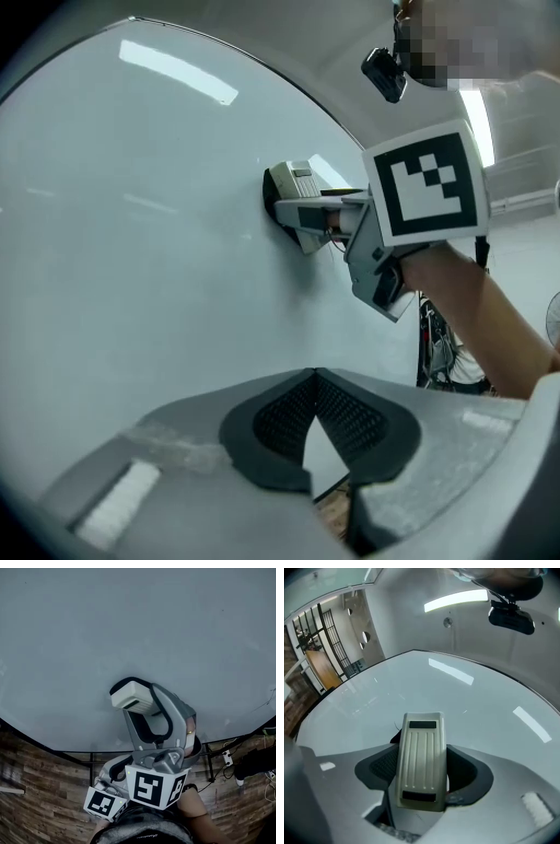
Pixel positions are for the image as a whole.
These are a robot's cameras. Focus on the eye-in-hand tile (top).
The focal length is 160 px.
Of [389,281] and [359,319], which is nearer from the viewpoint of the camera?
[389,281]

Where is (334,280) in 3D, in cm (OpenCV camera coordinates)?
(8.3, 0.1, 24.5)

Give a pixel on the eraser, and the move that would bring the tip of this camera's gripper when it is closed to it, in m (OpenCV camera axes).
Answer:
[293, 192], offset (-0.014, -0.152, 0.066)

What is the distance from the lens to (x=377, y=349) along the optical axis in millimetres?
298

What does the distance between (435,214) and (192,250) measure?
19.0 centimetres

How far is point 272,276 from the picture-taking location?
19.1 cm

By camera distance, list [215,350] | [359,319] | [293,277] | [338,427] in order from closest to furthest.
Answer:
[338,427]
[215,350]
[293,277]
[359,319]

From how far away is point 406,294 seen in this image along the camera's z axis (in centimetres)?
13.6

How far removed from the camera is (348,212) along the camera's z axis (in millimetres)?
121

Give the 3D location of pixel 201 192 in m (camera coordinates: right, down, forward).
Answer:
(-0.086, -0.092, 0.162)

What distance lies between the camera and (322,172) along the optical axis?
0.270 metres

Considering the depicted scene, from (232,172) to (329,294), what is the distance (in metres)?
0.210

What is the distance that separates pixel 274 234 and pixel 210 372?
165 mm

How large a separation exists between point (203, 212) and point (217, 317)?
0.106 m

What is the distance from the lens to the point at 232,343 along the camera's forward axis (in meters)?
0.158

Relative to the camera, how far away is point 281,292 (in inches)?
7.67

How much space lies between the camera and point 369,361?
0.277m
